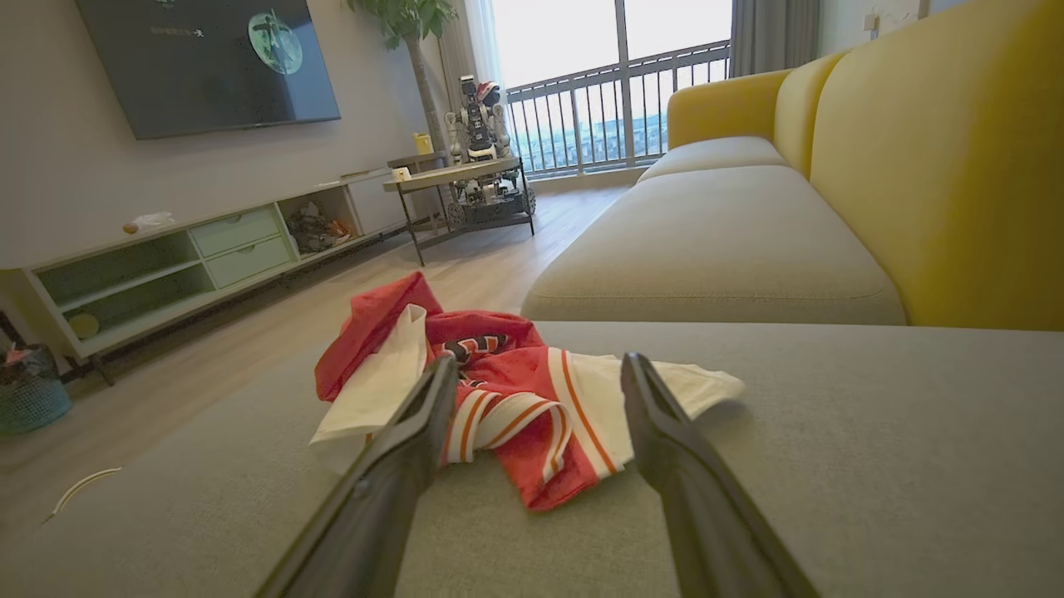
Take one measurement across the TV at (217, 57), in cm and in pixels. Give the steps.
Actual size: about 102.1 cm
Edge pixels: (105, 70), (319, 47)
Apparent size = sqrt((319 - 105)^2 + (70 - 47)^2) = 215 px
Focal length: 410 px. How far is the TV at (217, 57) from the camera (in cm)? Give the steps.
Depth = focal length * actual size / apparent size = 410 * 102.1 / 215 = 194.7 cm
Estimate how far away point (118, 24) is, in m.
1.545
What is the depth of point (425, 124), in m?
2.998
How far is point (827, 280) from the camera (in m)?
0.543
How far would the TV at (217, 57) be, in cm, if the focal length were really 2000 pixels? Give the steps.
Depth = focal length * actual size / apparent size = 2000 * 102.1 / 215 = 949.8 cm
